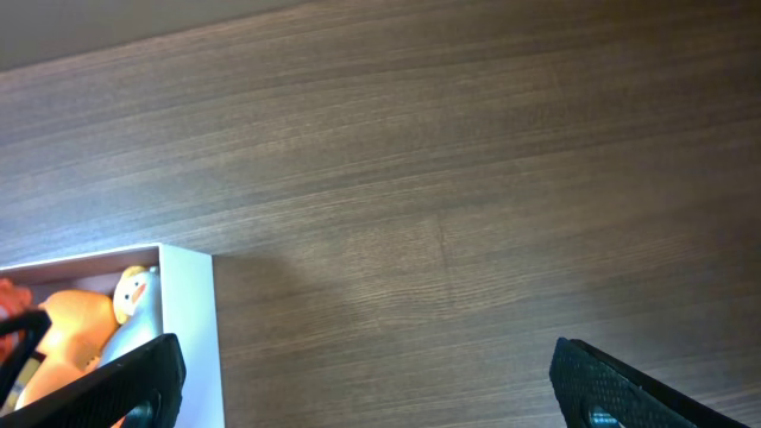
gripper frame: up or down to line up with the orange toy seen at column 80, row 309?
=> down
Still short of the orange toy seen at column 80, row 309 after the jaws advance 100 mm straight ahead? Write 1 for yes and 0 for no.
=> 1
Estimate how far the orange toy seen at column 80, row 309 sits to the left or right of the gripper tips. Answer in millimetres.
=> 264 to the left
